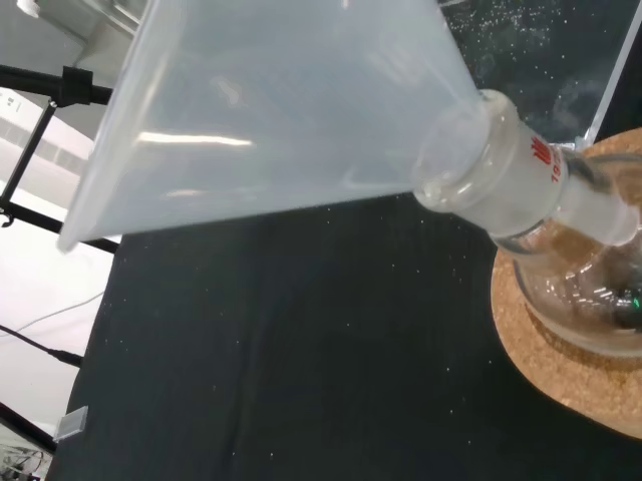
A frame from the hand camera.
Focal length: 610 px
Q1. How much distance separates the camera from the point at (x=49, y=286)? In cm, please. A rough figure will do.
A1. By my estimate, the point at (x=49, y=286) is 218 cm from the camera.

Q2. From this vantage point, how far off is the point at (x=491, y=160)? In cm, please. A rough figure will do.
A2. The point at (x=491, y=160) has a depth from the camera of 10 cm.

Q3. How far does the point at (x=214, y=265) lie from the point of view of this shot? In cm, please. A rough figure will do.
A3. From where the picture was taken, the point at (x=214, y=265) is about 39 cm away.

Q4. Any idea how far the round-bottom flask @ (x=562, y=231) is from the point at (x=49, y=286)? In cm, please. A rough figure will do.
A4. The real-world distance between the round-bottom flask @ (x=562, y=231) and the point at (x=49, y=286) is approximately 230 cm.

Q5. Tell me if the point at (x=470, y=447) is farther away than the round-bottom flask @ (x=562, y=231). Write 1 for yes and 0 for no.
A5. 1

Q6. Say the depth of the point at (x=106, y=366). In cm, please. A rough figure will do.
A6. The distance from the camera to the point at (x=106, y=366) is 45 cm.

